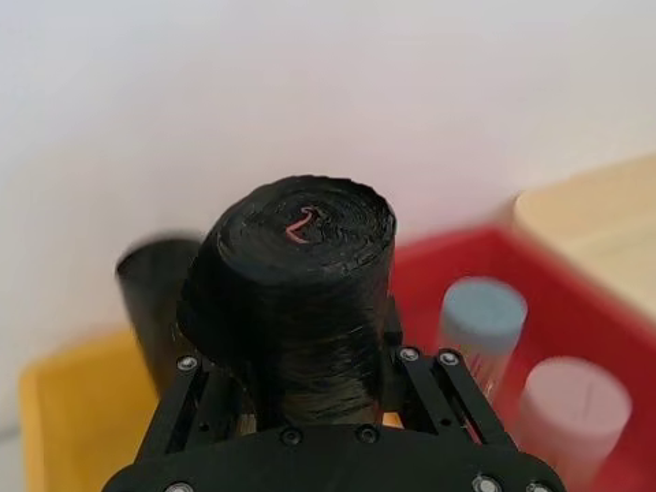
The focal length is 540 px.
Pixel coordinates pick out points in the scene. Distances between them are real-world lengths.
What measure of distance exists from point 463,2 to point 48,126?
0.266 metres

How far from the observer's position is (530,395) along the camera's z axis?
26.7 cm

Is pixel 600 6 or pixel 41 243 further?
pixel 600 6

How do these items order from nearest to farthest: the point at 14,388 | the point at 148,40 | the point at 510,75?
the point at 148,40 → the point at 14,388 → the point at 510,75

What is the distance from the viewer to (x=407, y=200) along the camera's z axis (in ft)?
1.388

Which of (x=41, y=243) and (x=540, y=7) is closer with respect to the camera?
(x=41, y=243)

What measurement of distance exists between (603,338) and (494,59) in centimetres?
20.8

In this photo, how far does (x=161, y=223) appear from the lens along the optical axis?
12.98 inches

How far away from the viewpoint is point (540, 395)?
26.5 centimetres

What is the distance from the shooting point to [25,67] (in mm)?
253

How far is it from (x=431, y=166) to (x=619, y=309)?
0.537 feet

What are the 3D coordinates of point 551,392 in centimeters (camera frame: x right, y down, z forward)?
(11.0, 7.2, 26.7)

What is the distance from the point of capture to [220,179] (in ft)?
1.105

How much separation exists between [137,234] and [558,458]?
10.26 inches

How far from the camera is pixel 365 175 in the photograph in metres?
0.391

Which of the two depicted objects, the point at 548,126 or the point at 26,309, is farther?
the point at 548,126

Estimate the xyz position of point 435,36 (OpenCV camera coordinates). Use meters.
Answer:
(0.070, -0.138, 0.359)

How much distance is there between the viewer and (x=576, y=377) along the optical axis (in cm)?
27.5

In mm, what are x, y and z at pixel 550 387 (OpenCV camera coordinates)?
(110, 70, 269)

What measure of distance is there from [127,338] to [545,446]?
0.242 metres

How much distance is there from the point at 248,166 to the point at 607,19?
0.990 ft

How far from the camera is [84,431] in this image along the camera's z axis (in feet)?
1.059

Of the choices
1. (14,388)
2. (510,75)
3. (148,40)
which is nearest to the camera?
(148,40)
